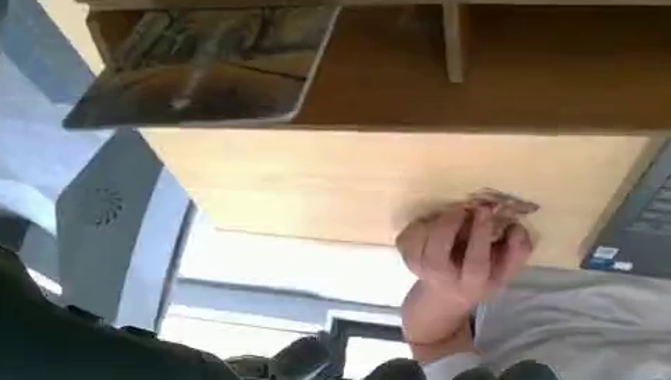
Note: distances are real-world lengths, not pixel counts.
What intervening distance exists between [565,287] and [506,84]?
27.38 inches

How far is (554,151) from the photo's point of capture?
0.405m

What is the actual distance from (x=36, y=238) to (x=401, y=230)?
315.1 cm

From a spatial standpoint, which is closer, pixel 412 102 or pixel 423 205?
pixel 412 102

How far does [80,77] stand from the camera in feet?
6.138

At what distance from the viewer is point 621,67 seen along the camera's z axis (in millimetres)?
156

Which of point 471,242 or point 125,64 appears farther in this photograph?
point 471,242

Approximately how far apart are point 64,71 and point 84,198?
2.131 ft

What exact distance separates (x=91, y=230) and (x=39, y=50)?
0.718 m

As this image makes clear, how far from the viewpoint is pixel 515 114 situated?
156 millimetres

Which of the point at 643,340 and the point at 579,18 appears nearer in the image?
the point at 579,18

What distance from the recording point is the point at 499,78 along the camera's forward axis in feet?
0.536

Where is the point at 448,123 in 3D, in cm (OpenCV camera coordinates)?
(3.0, -1.8, 16.0)

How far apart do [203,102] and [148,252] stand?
51.58 inches

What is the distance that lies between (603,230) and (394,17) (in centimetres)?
37.7

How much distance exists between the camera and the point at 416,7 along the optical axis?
185 mm

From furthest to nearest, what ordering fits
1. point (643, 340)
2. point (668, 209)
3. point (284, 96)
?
point (643, 340) → point (668, 209) → point (284, 96)

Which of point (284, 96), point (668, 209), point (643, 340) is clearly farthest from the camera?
point (643, 340)

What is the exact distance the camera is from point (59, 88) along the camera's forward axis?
194.8 cm

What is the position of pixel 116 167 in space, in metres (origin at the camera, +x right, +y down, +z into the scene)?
(-0.484, -0.047, 1.400)

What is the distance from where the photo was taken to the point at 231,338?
156.70 inches

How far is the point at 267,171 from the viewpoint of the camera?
1.697 feet

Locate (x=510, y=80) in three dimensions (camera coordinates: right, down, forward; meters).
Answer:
(0.048, -0.030, 0.162)
